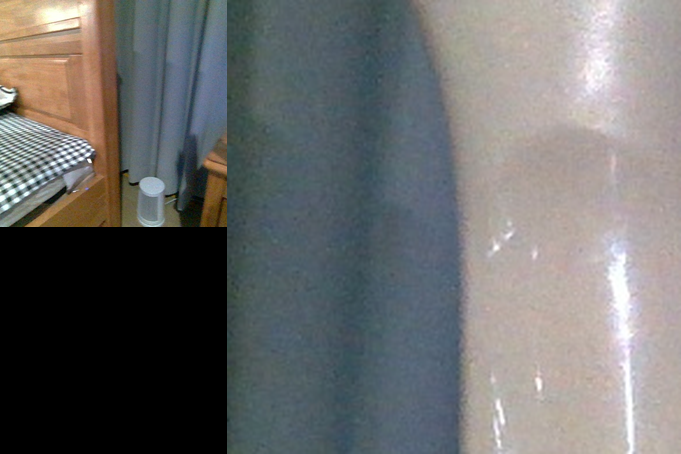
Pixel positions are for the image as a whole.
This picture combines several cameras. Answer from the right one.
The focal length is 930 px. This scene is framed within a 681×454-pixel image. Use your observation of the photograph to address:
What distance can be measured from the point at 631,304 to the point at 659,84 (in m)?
0.019

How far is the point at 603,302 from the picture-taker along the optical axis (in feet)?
0.226

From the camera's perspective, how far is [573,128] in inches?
2.91

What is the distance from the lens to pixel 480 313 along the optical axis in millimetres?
73

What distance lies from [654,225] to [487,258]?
0.013 metres

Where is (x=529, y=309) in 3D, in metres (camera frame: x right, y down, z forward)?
(0.006, 0.006, 0.070)

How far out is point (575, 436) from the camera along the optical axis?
0.066 meters

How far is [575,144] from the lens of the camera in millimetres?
73

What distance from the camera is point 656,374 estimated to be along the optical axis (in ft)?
0.222

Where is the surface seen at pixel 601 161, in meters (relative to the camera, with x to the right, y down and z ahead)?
(0.012, -0.005, 0.073)

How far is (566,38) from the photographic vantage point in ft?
0.251

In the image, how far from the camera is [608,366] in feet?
0.221
